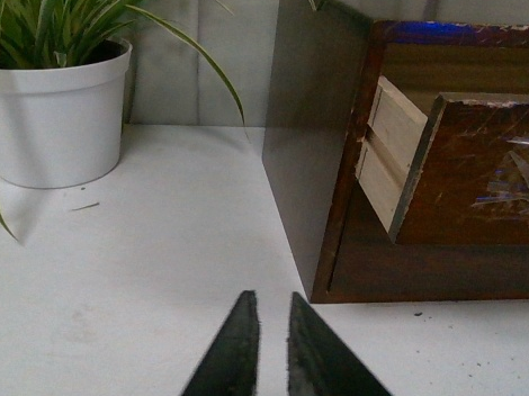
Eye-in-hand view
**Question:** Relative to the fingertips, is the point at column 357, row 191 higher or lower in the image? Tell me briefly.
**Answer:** The point at column 357, row 191 is higher in the image.

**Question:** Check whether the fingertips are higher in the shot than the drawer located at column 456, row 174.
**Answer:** No.

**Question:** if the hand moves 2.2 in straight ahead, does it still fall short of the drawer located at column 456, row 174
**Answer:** yes

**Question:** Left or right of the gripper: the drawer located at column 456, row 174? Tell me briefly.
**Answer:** Right, I think.

